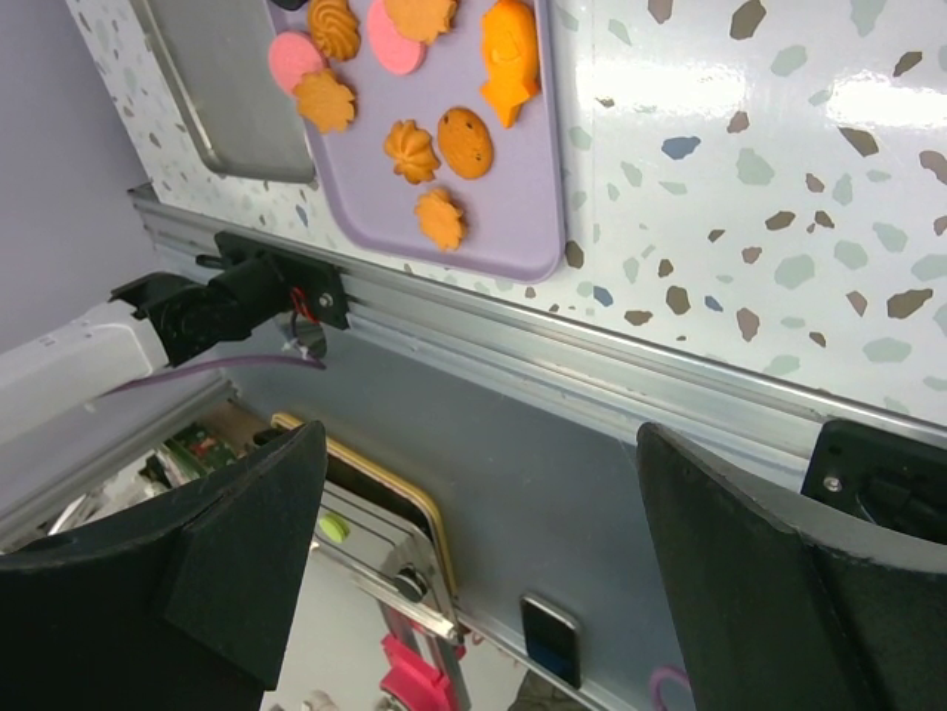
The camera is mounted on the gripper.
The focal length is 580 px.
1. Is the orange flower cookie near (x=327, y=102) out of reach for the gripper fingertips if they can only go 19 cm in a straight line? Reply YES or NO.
YES
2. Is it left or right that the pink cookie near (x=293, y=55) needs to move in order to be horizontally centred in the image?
Right
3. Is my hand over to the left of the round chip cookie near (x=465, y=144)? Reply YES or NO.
NO
